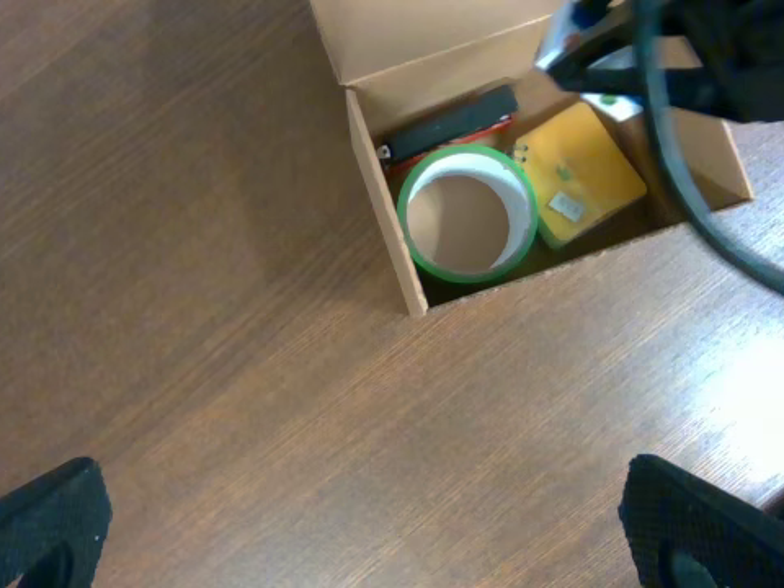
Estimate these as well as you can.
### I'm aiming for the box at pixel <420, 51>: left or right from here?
right

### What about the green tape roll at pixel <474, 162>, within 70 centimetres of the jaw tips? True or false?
true

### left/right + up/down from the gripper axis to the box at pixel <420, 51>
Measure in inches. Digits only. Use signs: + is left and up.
-1.1, 2.5

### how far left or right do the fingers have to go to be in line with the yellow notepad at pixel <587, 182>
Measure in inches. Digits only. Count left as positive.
-5.8

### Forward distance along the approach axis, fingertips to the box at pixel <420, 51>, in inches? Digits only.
10.0

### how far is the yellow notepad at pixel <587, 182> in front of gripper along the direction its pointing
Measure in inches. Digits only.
11.4

